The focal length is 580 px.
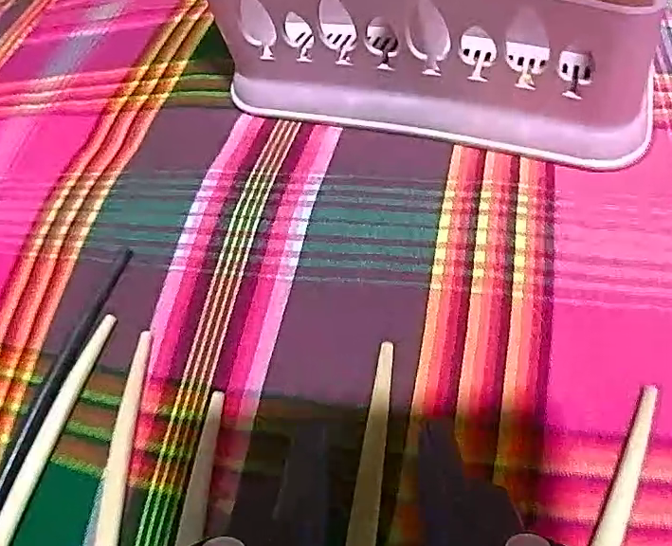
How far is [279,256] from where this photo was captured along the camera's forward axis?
0.162m

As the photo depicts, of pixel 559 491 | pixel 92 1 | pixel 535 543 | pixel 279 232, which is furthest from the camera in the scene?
pixel 92 1

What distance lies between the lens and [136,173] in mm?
194

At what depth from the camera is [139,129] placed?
208 millimetres

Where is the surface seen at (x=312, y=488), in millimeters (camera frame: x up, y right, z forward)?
(-36, -4, 94)

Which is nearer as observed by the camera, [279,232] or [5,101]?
[279,232]

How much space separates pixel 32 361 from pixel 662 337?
17.7cm

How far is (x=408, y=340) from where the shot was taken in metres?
0.140

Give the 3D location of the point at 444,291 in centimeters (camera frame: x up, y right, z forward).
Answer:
(-0.5, 2.7, 14.5)

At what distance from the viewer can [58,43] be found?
26.8 centimetres

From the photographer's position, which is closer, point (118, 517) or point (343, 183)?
point (118, 517)

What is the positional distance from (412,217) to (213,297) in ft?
0.194

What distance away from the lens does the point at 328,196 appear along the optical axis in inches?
6.69

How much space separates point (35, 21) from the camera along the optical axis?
0.967 feet

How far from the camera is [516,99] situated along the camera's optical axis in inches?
6.17

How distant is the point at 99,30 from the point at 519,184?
8.86 inches

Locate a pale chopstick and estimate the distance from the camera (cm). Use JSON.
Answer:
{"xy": [373, 463], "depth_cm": 12.6}

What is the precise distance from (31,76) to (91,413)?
0.197 meters
